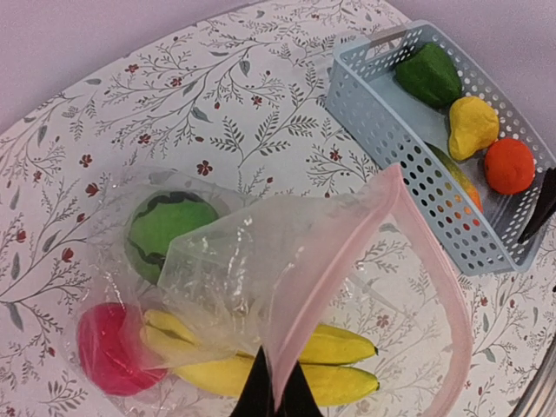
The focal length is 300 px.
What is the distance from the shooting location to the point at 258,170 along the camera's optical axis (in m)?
0.30

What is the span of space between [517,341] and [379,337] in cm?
21.3

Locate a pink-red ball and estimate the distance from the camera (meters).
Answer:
(109, 347), 0.179 meters

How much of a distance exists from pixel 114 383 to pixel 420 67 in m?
0.47

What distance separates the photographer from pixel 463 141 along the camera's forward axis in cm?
31.8

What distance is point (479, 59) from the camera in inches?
17.15

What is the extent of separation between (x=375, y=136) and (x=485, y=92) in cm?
20.2

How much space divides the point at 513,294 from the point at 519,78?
0.39 m

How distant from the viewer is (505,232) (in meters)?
0.29

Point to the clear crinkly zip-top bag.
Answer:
(216,261)

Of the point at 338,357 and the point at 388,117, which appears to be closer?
the point at 338,357

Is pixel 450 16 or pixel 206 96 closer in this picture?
pixel 206 96

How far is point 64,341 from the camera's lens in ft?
0.71

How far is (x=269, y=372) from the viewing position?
0.07 meters

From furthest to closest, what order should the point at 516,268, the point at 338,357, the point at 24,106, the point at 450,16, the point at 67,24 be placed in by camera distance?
the point at 450,16, the point at 24,106, the point at 67,24, the point at 516,268, the point at 338,357

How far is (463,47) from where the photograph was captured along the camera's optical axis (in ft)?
1.47

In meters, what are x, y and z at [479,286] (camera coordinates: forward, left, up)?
(0.284, -0.240, -0.096)

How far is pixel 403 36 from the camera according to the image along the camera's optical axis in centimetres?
31.5

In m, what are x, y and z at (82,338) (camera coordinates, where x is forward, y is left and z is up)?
(0.185, 0.153, -0.106)
